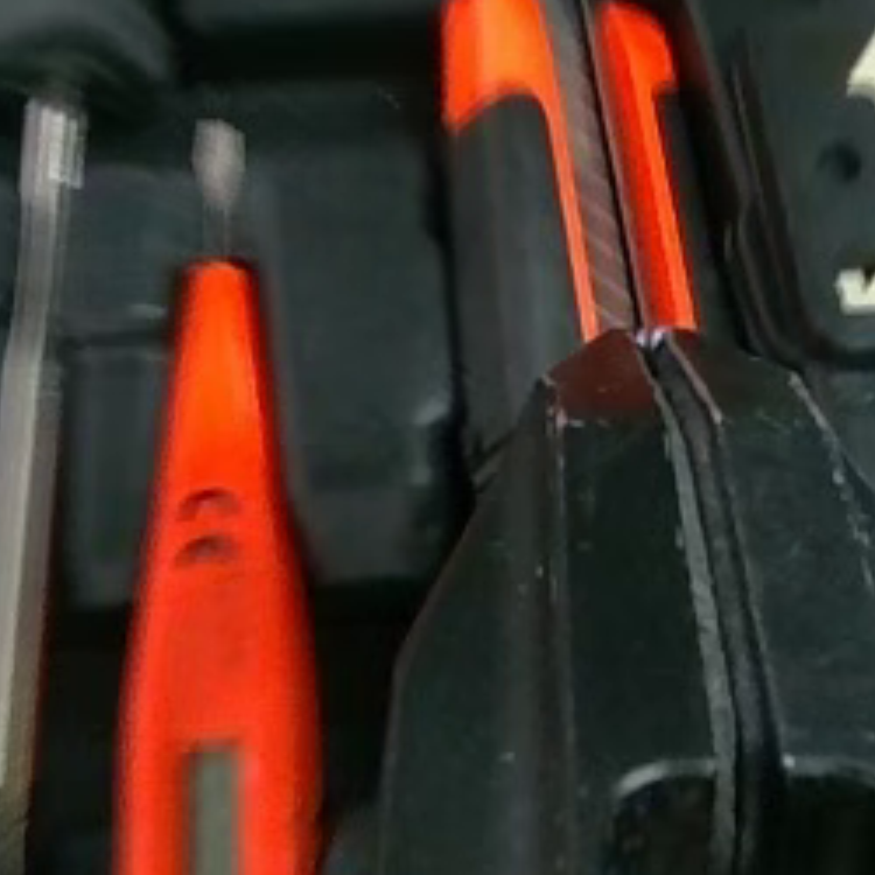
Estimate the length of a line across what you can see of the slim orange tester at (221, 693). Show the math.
Actual size ≈ 1.8 cm
Edge pixels: (125, 692), (318, 695)
Size in pixels = √((318 − 125)² + (695 − 692)²) = 193 px
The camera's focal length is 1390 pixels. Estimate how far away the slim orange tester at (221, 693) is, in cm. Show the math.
Distance = focal length × actual size / size in pixels = 1390 × 1.8 / 193 = 13.0 cm
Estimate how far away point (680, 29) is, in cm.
16.6
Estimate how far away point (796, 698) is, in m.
0.060
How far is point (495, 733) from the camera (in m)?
0.060
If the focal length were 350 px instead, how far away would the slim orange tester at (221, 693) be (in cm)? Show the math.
Distance = focal length × actual size / size in pixels = 350 × 1.8 / 193 = 3.3 cm
